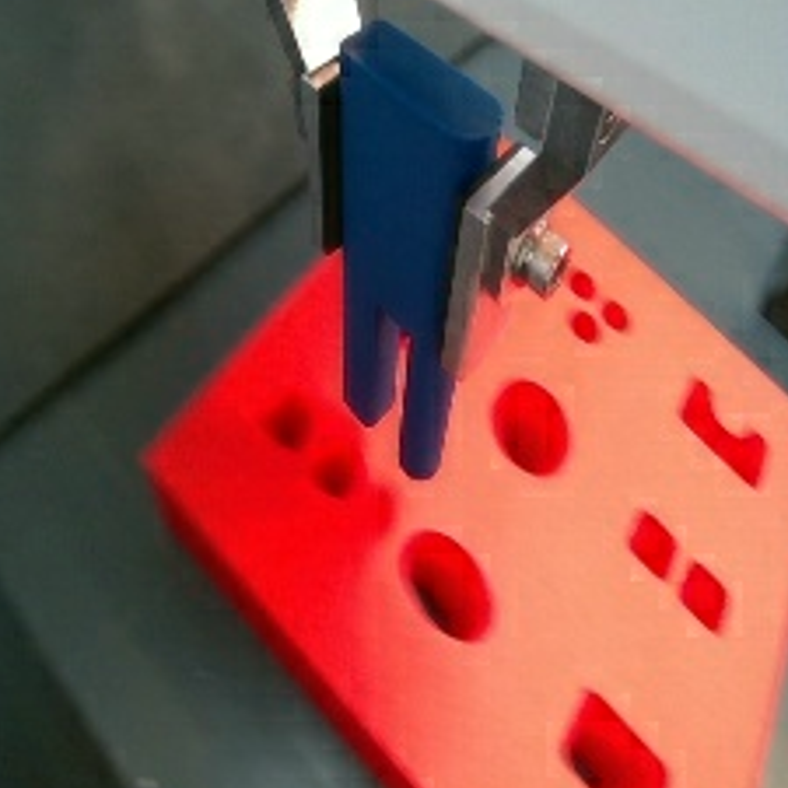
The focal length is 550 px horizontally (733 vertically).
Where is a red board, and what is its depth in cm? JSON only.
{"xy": [586, 621], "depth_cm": 21.1}
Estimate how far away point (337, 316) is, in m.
0.24
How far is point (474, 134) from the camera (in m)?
0.11
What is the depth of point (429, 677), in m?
0.19
